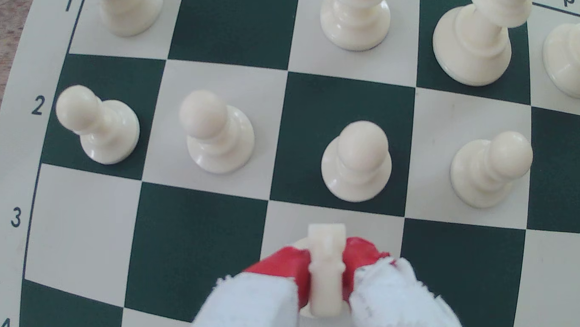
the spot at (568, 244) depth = 13.5 cm.
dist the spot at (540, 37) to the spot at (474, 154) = 5.1 cm.
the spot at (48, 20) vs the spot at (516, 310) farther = The spot at (48, 20).
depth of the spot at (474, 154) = 13.6 cm.
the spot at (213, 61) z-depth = 15.3 cm.
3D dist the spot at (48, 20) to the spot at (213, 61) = 6.7 cm.
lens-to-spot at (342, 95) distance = 14.8 cm.
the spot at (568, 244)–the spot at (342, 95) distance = 8.2 cm.
